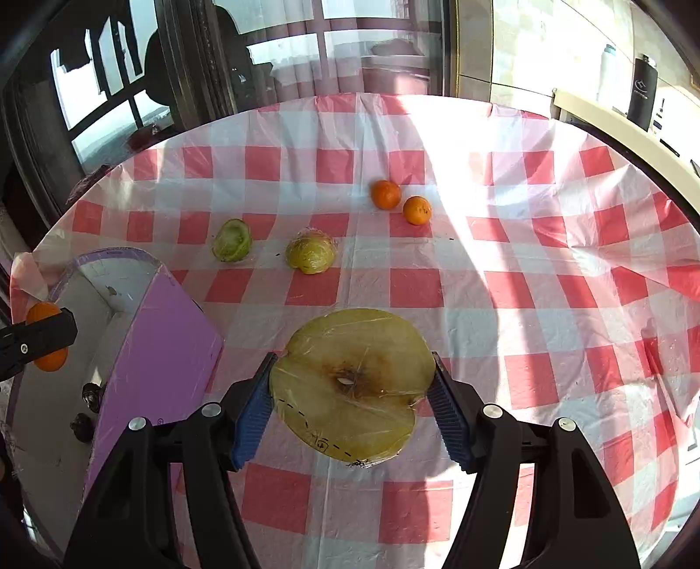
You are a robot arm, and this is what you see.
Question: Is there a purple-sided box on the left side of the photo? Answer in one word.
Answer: Yes

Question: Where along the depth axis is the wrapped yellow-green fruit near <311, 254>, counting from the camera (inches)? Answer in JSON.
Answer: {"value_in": 11.9}

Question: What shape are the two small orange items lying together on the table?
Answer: Round, like balls

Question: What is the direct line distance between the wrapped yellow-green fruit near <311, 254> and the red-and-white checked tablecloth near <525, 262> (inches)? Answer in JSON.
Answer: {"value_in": 10.8}

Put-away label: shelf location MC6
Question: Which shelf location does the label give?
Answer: The label gives shelf location MC6.

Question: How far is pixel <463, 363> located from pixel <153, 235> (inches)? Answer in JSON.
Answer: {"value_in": 19.5}

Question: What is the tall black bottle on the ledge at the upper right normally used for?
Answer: It is normally used for holding drinks.

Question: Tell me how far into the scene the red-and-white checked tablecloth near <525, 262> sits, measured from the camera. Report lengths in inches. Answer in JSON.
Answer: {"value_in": 11.8}

